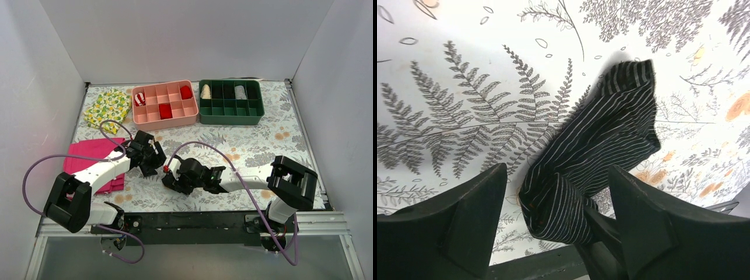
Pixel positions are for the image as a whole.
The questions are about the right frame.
Query: For this frame, decide whether the end effector is aligned with the underwear at 601,131 to within 5 centimeters. Answer in JSON.
Result: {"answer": true}
Query: Can you tell how far the underwear at 601,131 is from the camera? Use cm. Answer in JSON.
Result: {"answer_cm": 18.7}
